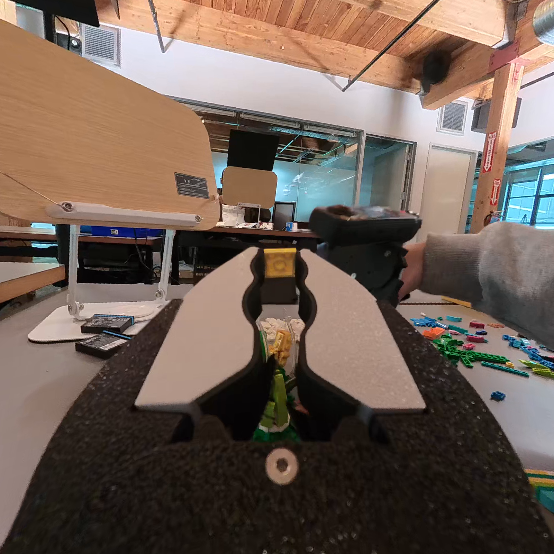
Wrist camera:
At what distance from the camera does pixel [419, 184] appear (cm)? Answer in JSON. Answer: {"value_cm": 456.0}
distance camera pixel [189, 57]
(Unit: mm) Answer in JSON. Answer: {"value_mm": 3408}
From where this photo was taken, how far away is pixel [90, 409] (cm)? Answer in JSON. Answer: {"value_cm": 6.3}
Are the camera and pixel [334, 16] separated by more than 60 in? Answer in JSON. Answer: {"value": true}
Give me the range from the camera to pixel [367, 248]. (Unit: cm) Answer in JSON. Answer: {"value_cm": 29.2}
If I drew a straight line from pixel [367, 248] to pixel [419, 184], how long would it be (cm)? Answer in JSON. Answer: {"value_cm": 506.2}
